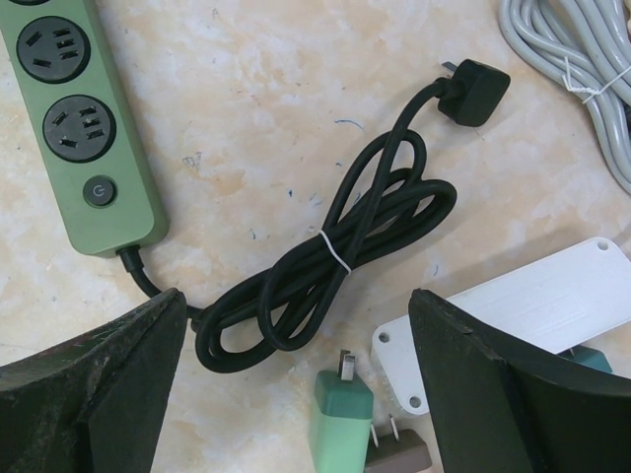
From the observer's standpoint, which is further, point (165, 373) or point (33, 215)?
point (33, 215)

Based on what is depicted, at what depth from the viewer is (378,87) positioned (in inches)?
10.79

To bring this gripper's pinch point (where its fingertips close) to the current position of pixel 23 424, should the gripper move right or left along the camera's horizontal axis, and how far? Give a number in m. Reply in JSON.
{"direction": "left", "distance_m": 0.038}

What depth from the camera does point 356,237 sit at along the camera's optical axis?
0.224 meters

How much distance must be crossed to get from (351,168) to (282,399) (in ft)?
0.462

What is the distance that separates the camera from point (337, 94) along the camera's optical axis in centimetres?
27.0

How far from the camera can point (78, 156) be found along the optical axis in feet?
0.719

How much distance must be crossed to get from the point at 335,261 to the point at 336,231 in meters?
0.016

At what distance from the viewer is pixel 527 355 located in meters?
0.088

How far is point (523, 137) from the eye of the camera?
0.932 ft

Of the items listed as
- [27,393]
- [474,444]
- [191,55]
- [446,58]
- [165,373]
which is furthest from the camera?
[446,58]

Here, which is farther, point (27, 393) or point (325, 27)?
point (325, 27)

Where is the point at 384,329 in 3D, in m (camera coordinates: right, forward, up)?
(0.038, 0.234, -0.051)

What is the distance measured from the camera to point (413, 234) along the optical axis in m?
0.249

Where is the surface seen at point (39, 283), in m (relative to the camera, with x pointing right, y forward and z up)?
(-0.158, 0.240, -0.027)

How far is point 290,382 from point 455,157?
0.176 m

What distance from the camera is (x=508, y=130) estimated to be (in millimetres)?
283

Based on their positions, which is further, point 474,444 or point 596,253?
point 596,253

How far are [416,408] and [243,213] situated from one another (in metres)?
0.145

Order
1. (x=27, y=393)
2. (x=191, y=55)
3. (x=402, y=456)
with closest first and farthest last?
(x=27, y=393), (x=402, y=456), (x=191, y=55)

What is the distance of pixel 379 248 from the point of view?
243 mm

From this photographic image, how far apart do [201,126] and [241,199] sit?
50mm

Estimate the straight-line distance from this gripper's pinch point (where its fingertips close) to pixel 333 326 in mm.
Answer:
117

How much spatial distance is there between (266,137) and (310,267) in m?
0.090

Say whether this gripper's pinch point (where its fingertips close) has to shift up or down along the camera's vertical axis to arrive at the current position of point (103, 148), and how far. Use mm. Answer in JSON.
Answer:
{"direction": "up", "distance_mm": 68}

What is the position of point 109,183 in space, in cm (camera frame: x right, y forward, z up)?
(-10.7, 22.0, 2.7)

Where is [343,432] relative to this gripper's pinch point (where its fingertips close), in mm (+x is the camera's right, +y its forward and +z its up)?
(19, 66, -78)
